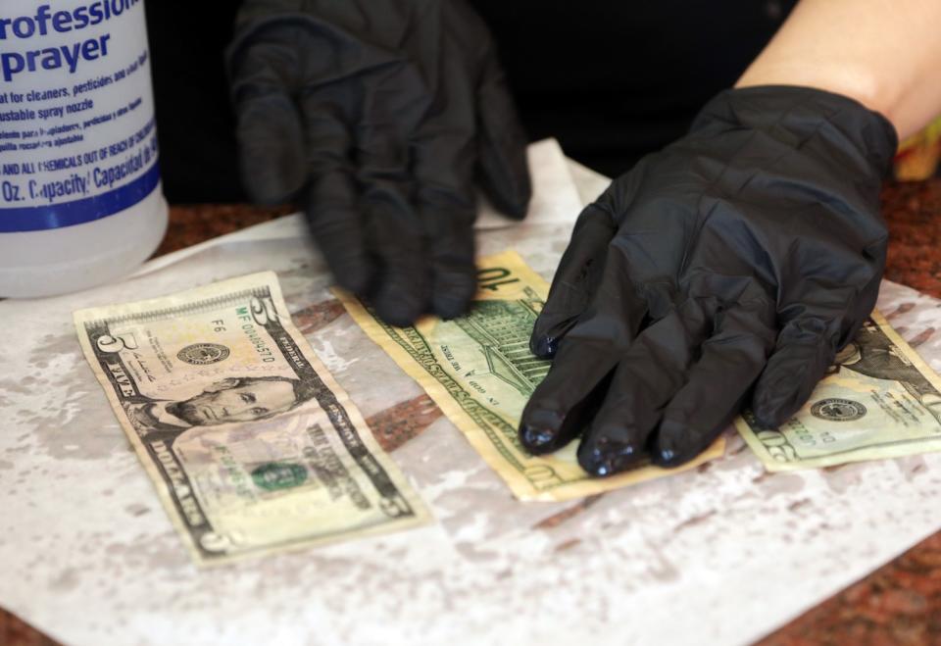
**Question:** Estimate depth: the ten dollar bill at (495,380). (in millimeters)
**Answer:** Approx. 465 millimeters

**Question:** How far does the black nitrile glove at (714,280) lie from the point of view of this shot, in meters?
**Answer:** Approx. 0.47 meters

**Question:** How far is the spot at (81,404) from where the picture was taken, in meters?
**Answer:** Approx. 0.45 meters

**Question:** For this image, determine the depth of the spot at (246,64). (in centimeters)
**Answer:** Approx. 53 centimeters

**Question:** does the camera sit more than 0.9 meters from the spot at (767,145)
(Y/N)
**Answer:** N

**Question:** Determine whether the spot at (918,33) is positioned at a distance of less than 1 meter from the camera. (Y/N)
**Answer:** Y

